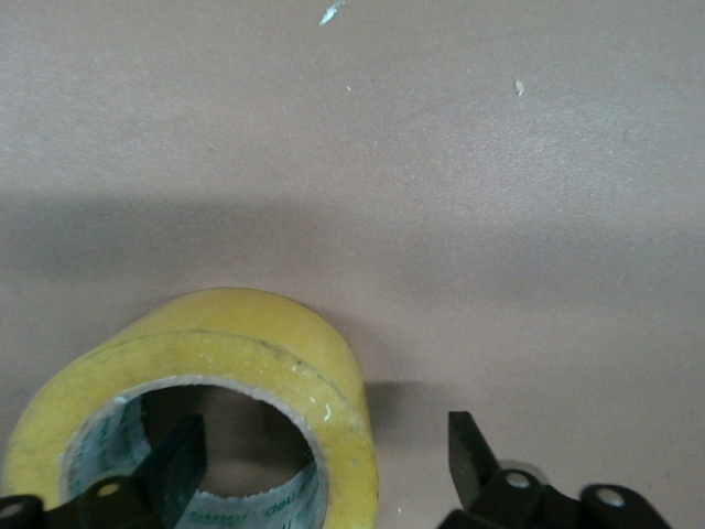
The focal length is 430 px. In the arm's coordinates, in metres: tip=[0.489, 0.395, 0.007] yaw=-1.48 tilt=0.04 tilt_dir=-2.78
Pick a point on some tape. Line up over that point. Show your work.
Tape: at (250, 342)
Going straight down, the gripper lands at: (327, 421)
Offset right in the picture ≈ -0.020 m
Offset up in the picture ≈ 0.044 m
Picture right, in the arm's axes = (cos(yaw), sin(yaw)) = (cos(-1.48), sin(-1.48)) = (0.091, -0.996)
Picture up, in the arm's axes = (-sin(yaw), cos(yaw)) = (0.996, 0.091)
Move = offset right · picture right + offset up · picture up = -0.020 · (0.091, -0.996) + 0.044 · (0.996, 0.091) = (0.042, 0.024) m
Target = tip + move = (0.489, 0.395) + (0.042, 0.024) = (0.531, 0.419) m
Distance to move = √(0.042² + 0.024²) = 0.048 m
Already lined up (within 0.02 m)? 0.048 ≥ 0.02, so no
